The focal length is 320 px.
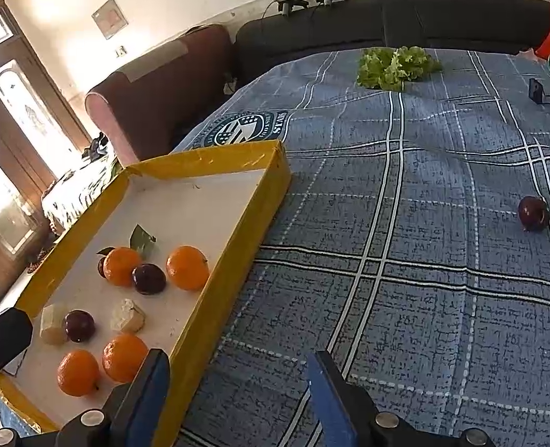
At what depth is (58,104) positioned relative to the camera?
259.8 centimetres

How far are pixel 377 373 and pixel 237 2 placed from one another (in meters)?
2.046

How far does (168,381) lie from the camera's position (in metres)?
0.100

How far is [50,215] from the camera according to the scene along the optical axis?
222.4 centimetres

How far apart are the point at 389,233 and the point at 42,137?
11.153 ft

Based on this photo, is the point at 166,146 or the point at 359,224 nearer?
the point at 359,224

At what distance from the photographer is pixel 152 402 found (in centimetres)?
8.2

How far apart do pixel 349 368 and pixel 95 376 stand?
0.177m

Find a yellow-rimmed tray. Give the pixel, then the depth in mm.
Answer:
(242, 232), 232 mm

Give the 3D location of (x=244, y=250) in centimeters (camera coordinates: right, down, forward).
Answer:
(-2.2, 2.0, 23.5)

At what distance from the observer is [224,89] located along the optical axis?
1.626 m

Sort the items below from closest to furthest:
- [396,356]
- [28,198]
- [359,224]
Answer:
[396,356], [359,224], [28,198]

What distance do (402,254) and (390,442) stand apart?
171mm

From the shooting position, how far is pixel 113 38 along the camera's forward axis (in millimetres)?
2036

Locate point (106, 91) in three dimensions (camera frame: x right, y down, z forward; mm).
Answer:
(-691, -595, 1149)

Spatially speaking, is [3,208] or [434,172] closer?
[434,172]

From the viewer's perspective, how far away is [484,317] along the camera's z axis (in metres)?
0.159

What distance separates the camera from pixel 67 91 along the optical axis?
2.619m
